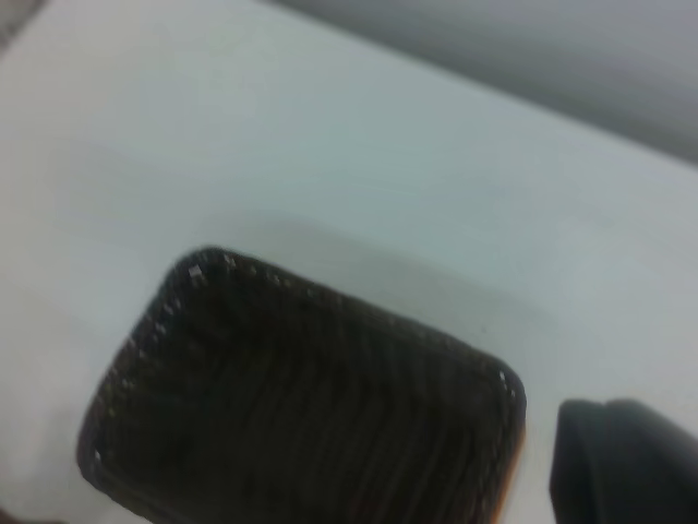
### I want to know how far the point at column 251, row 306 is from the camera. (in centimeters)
about 57.5 centimeters

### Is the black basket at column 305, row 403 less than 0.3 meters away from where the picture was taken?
no

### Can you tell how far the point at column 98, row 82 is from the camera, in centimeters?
about 76.1 centimeters

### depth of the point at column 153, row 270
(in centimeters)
about 65.3 centimeters

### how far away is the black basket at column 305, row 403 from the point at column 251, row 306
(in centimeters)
about 9.7 centimeters

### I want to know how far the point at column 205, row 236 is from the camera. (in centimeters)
about 66.0 centimeters

